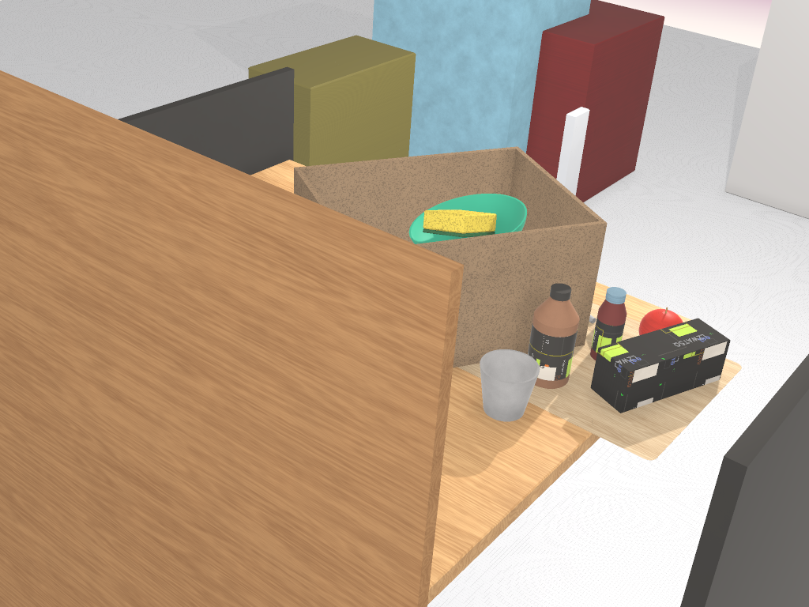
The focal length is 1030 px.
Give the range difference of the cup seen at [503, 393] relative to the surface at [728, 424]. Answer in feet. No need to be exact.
-4 feet
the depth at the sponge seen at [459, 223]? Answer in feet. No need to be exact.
5 feet
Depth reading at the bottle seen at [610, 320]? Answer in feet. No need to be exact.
5 feet
